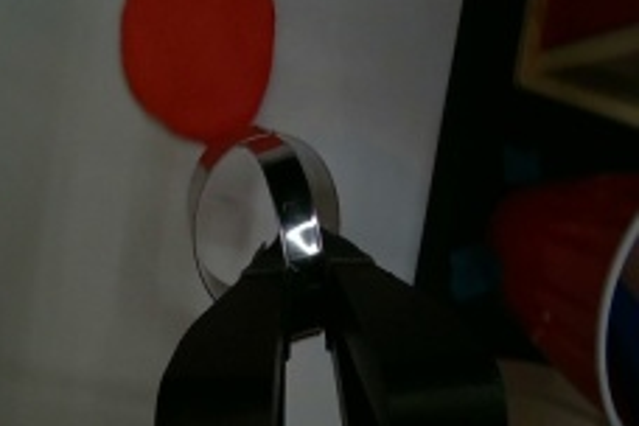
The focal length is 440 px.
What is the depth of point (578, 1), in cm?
25.6
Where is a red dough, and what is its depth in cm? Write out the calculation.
Pixel: (200, 12)
Endpoints: (121, 24), (274, 45)
Size in the image = sqrt((274 - 121)**2 + (45 - 24)**2) = 154 px
True size ~ 8.0 cm
Distance = focal length * true size / size in the image = 440 * 8.0 / 154 = 22.9 cm
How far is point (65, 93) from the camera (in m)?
0.23
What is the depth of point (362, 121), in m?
0.26
